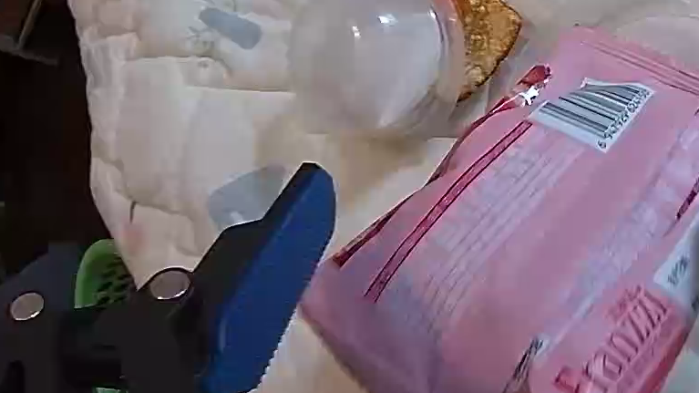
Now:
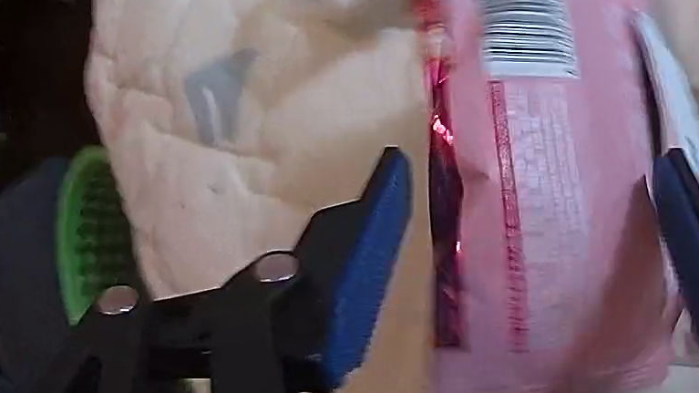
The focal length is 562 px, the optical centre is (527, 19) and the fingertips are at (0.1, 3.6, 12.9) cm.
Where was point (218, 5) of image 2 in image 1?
[229, 113]
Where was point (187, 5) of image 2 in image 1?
[194, 113]
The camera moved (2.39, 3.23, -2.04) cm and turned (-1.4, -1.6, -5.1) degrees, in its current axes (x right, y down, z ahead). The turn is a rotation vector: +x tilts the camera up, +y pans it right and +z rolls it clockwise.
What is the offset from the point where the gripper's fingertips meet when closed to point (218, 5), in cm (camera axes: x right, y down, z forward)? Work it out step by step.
Same point in image 1: (229, 113)
Lens distortion: too large to triangulate
Depth by eye ≈ 24.8 cm
Right of the camera ≈ -15.3 cm
Down from the camera ≈ -0.7 cm
Offset = (right, down, depth) − fingertips = (-15.3, -0.7, 24.8) − (0.1, 3.6, 12.9) = (-15.4, -4.3, 11.9) cm
Between the fingers? no
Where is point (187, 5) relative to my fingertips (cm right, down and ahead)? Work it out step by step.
Same point in image 1: (194, 113)
Lens distortion: too large to triangulate
Depth by eye ≈ 25.3 cm
Right of the camera ≈ -17.7 cm
Down from the camera ≈ -0.7 cm
Offset = (right, down, depth) − fingertips = (-17.7, -0.7, 25.3) − (0.1, 3.6, 12.9) = (-17.8, -4.3, 12.4) cm
Between the fingers? no
